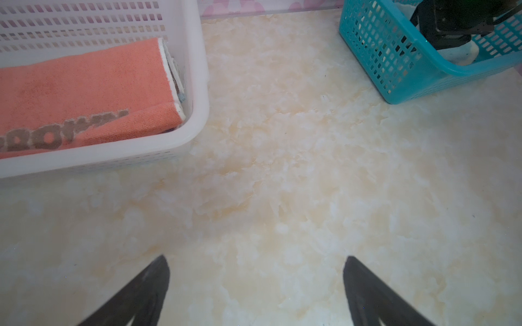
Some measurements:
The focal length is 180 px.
Query: Where is the orange towel at pixel (100, 96) vertically in the frame compared to the white basket at pixel (47, 30), up or down?
Result: down
Query: Is the orange towel at pixel (100, 96) located right or left of the gripper in the camera view?
Result: left
Query: Which way — left or right — should the gripper slide to avoid the white basket at pixel (47, 30)?
Result: right
